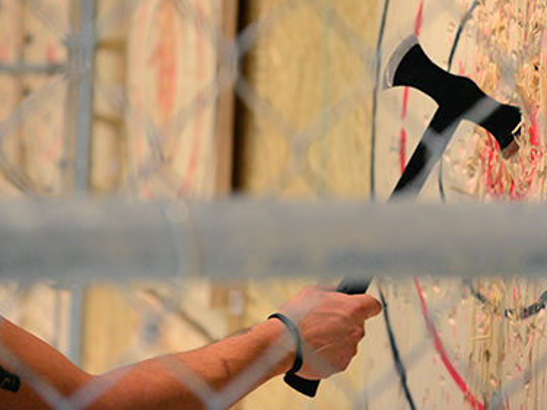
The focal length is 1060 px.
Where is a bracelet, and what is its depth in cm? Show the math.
Pixel: (296, 337)
Edges: (282, 314), (299, 368)
Size in pixels = sqrt((299 - 282)^2 + (368 - 314)^2) = 57 px
Physical size: about 6.2 cm
Distance from the camera = focal length * physical size / size in pixels = 1060 * 6.2 / 57 = 115.3 cm
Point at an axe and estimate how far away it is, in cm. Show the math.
Pixel: (435, 136)
Edges: (304, 393), (461, 78)
Size in pixels = sqrt((461 - 304)^2 + (393 - 78)^2) = 352 px
Physical size: about 38.2 cm
Distance from the camera = focal length * physical size / size in pixels = 1060 * 38.2 / 352 = 115.0 cm
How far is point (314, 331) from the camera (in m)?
1.145
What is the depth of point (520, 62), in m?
1.180
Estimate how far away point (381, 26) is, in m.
1.569
